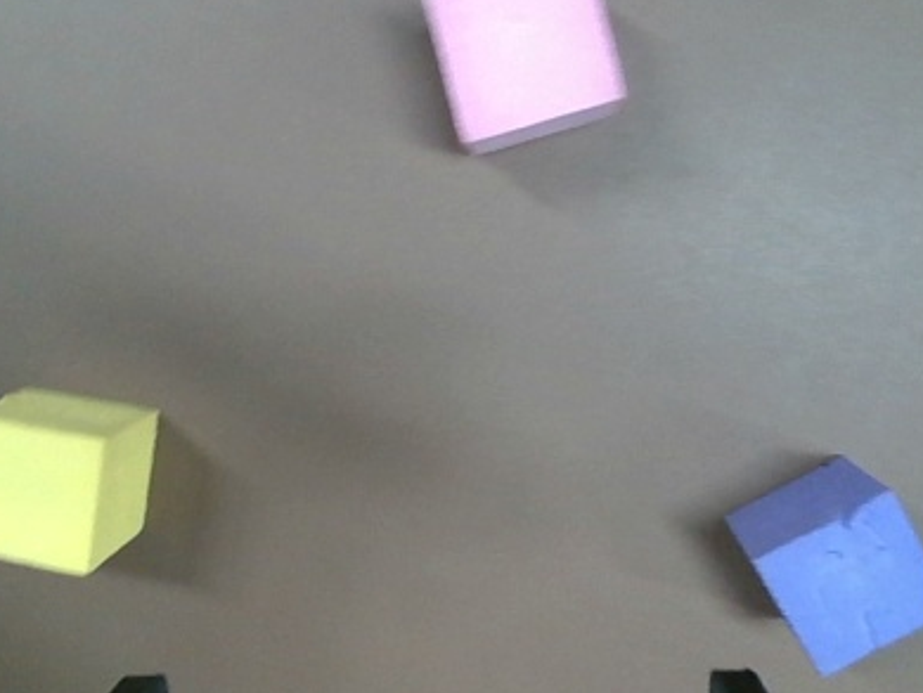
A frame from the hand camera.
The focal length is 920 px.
1. Which side of the yellow block near 48,488, right or left from the camera's view, is farther from the pink block near 526,48 for a hand to reach in?
Left
2. Which way should the gripper move sideways to back away from the purple block near 831,540, right or left, from the camera's view?
Left
3. When swapping the yellow block near 48,488 and the purple block near 831,540, which object travels toward the left of the frame: the yellow block near 48,488 or the purple block near 831,540?
The purple block
